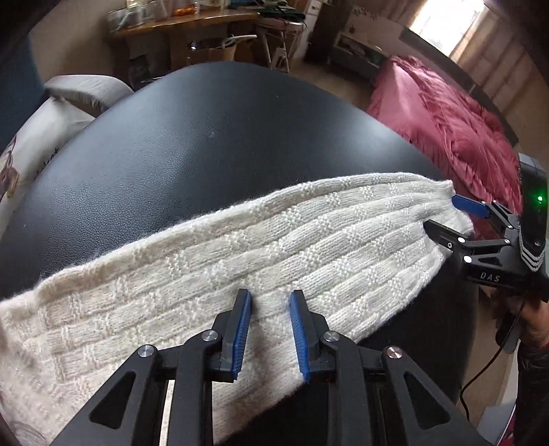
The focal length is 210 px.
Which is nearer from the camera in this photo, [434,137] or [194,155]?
[194,155]

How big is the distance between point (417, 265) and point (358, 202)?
8.1cm

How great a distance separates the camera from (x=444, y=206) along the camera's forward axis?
0.190 metres

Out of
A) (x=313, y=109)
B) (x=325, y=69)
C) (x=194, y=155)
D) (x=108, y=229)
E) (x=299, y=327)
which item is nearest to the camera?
(x=299, y=327)

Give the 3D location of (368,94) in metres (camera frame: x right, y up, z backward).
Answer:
(0.858, 1.260, -1.378)

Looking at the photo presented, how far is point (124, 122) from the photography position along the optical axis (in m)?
0.171

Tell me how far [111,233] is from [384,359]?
184 mm

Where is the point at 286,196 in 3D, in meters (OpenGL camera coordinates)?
(0.013, 0.032, -0.154)

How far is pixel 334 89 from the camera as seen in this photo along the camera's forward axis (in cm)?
126.0

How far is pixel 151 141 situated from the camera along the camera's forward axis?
0.167 meters

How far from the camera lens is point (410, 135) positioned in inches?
17.84

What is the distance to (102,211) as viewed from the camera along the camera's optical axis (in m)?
0.133

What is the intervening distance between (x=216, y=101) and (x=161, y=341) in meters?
0.245

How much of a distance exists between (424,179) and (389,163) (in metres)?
0.050

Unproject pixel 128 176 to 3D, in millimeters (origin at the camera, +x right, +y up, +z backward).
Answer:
(-122, 55, -149)

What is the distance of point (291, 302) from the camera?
11.6 centimetres

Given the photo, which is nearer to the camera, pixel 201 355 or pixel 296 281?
pixel 201 355

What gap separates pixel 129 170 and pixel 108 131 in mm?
83

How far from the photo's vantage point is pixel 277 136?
0.647 feet

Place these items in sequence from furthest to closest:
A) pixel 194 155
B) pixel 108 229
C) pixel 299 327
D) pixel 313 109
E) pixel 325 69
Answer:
pixel 325 69 → pixel 313 109 → pixel 194 155 → pixel 108 229 → pixel 299 327

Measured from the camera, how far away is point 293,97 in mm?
236

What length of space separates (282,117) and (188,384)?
0.248m

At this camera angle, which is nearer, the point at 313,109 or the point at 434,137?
the point at 313,109
